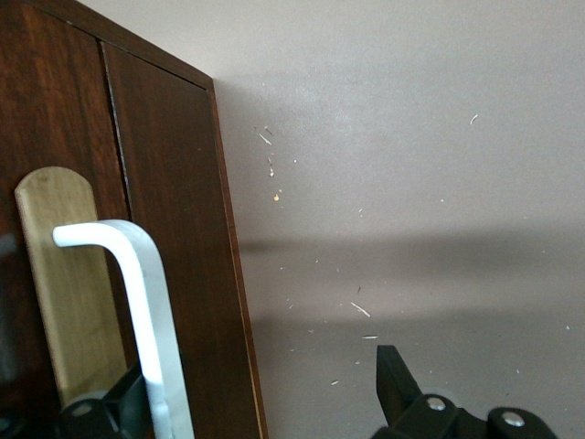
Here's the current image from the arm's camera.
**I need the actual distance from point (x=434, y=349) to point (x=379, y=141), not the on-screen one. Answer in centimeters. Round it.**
About 15 cm.

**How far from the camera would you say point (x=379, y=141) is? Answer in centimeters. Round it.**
Looks like 24 cm.

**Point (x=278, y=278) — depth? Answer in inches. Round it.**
I'd say 11 in.

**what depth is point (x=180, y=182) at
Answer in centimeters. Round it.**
About 21 cm.

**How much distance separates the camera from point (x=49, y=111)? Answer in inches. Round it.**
Point (x=49, y=111) sits about 5 in away.

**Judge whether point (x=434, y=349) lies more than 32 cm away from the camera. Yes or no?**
no

